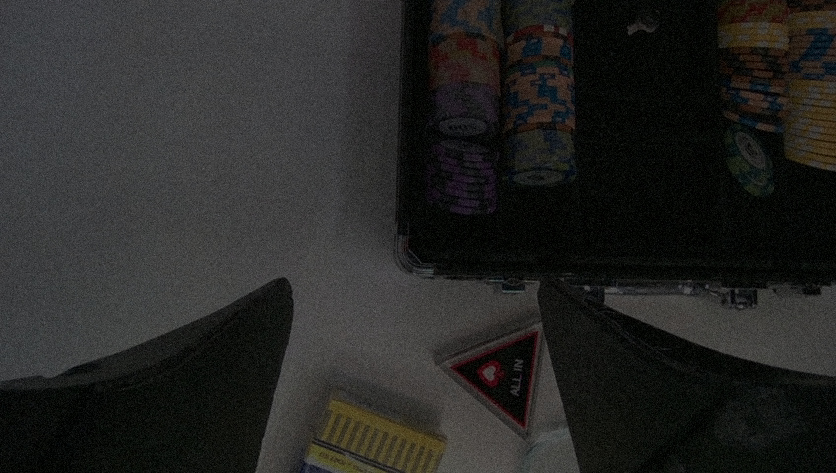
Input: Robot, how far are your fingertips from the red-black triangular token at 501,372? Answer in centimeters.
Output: Approximately 12.2 centimeters.
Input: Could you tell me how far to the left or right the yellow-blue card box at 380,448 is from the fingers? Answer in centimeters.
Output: 1.9 centimeters left.
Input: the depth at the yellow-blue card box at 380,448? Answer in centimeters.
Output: Approximately 21.5 centimeters.
